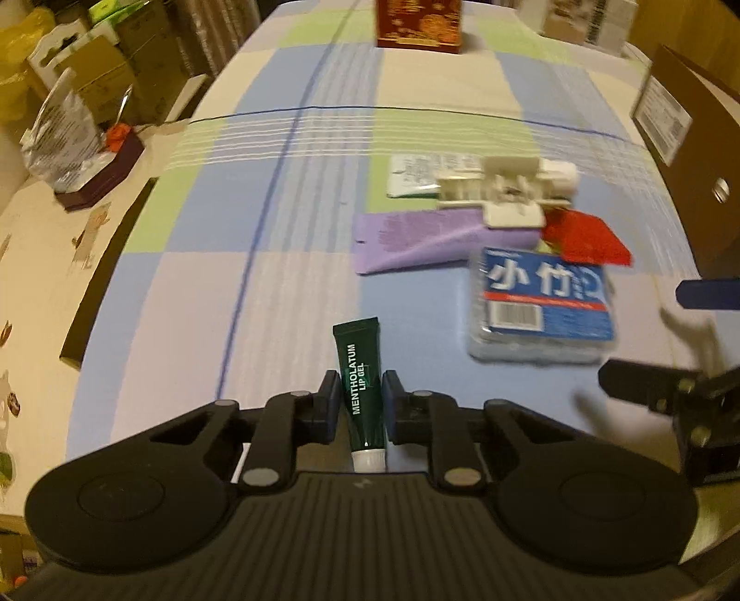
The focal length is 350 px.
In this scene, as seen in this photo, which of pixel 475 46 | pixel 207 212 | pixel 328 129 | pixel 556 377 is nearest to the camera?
pixel 556 377

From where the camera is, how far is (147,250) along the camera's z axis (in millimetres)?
232

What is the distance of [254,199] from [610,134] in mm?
373

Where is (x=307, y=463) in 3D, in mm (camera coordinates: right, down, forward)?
(-27, 85, 157)

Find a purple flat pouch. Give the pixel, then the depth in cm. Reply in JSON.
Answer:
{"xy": [416, 241], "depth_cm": 20.2}

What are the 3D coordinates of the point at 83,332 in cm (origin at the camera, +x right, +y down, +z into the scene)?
(-41.7, 5.6, 39.0)

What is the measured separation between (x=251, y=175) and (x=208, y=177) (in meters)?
0.043

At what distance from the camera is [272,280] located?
0.211 m

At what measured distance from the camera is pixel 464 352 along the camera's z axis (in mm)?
183

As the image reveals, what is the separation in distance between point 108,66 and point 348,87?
3.019 feet

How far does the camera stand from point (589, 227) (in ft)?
0.566

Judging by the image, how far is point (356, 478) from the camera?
6.1 cm

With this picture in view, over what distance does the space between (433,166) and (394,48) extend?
0.252m

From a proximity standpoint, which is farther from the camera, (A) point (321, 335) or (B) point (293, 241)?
(B) point (293, 241)

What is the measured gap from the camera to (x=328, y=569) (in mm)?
38

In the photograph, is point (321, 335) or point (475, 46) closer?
point (321, 335)

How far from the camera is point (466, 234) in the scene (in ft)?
0.624

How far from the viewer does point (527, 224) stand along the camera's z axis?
180mm
